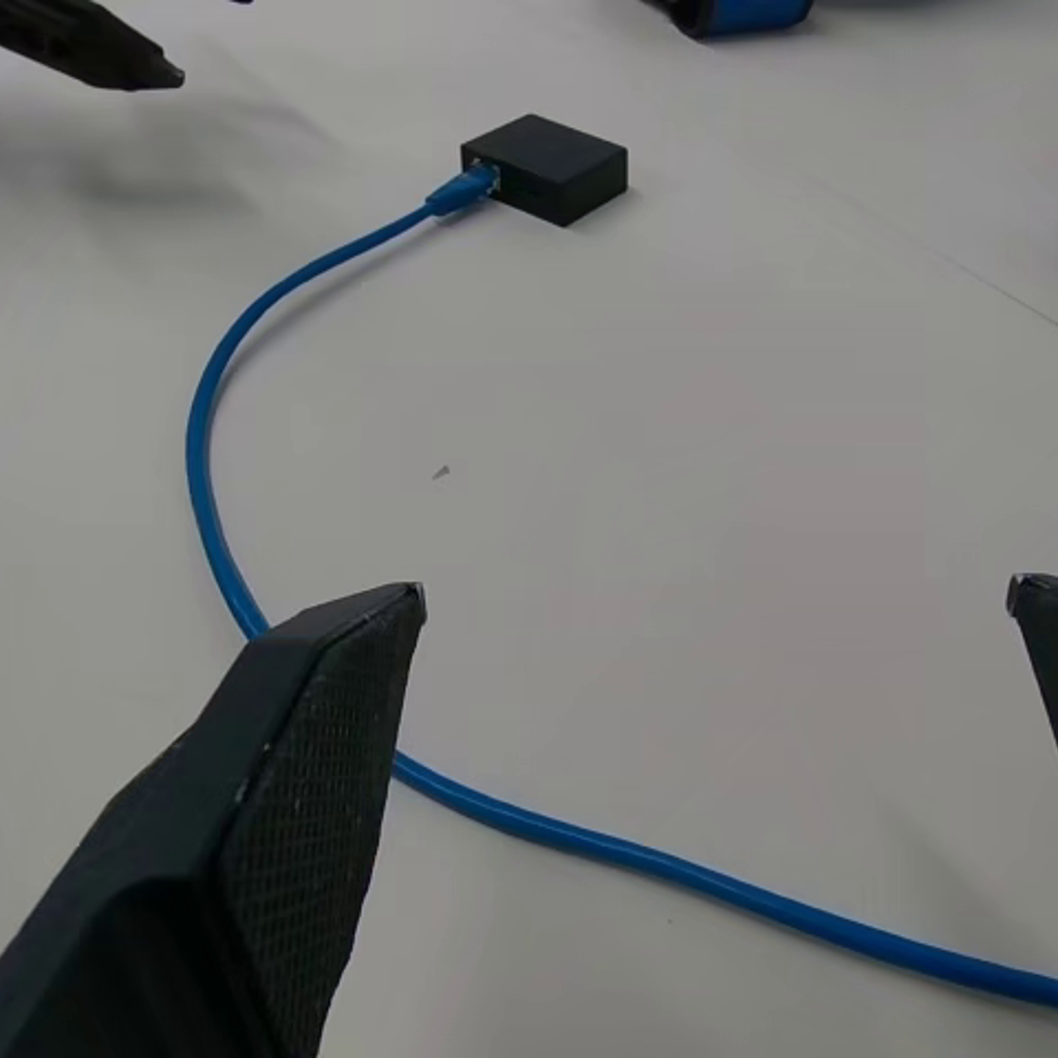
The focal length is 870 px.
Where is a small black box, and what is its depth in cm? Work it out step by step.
Pixel: (563, 175)
Edges: (471, 141), (616, 195)
Size in the image = √((616 − 471)² + (195 − 141)²) = 155 px
Real size ≈ 6.0 cm
Depth = focal length × real size ÷ size in the image = 870 × 6.0 ÷ 155 = 33.7 cm
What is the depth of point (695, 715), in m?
0.184
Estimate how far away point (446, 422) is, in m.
0.254
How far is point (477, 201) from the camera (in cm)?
34.5
